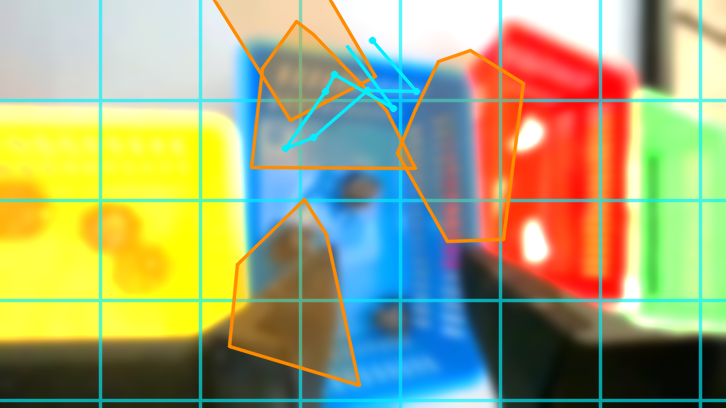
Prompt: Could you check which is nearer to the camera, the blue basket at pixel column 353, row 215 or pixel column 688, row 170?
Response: the blue basket at pixel column 353, row 215

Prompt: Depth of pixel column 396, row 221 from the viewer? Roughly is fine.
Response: 222 mm

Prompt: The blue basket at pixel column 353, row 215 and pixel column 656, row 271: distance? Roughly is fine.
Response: 264 mm

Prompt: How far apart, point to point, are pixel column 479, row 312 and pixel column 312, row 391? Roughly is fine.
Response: 44 mm

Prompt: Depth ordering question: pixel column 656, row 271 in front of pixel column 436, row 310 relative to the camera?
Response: no

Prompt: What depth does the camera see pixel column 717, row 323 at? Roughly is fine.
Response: 252 mm

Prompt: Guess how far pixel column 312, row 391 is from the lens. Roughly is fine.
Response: 76 mm

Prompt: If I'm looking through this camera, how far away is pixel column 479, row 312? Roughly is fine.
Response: 91 mm

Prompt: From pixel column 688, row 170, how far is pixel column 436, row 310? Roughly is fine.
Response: 254 mm

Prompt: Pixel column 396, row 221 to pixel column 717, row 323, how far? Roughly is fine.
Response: 238 mm

